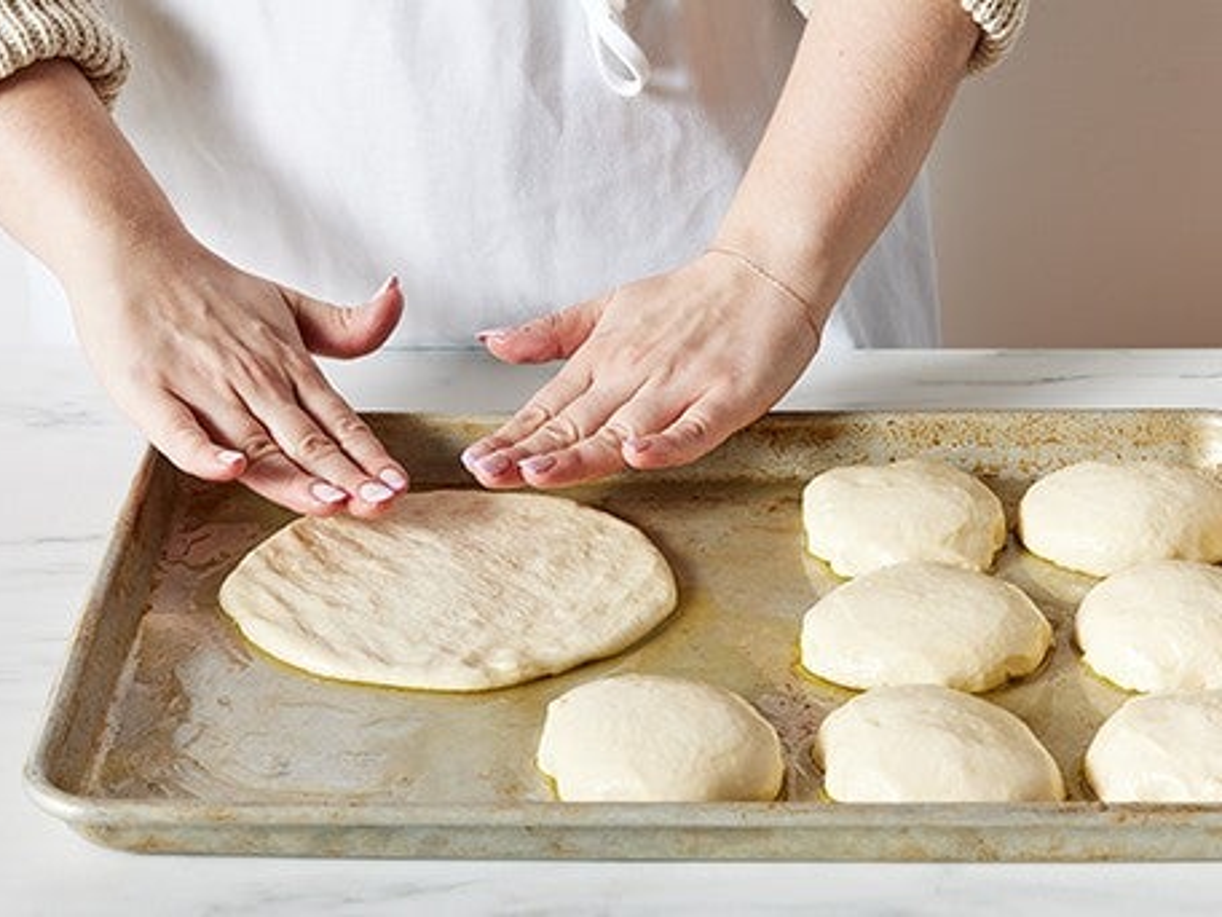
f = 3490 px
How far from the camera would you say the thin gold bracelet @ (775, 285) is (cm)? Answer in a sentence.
The camera sees the thin gold bracelet @ (775, 285) at a depth of 144 cm.
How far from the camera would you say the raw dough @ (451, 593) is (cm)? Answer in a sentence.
From the viewpoint of this photo, the raw dough @ (451, 593) is 135 cm away.
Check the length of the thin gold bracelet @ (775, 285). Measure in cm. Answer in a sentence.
Lengthwise, the thin gold bracelet @ (775, 285) comes in at around 6 cm.
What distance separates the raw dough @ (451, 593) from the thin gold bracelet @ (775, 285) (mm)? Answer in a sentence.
The thin gold bracelet @ (775, 285) lies at a distance from the raw dough @ (451, 593) of about 205 mm.
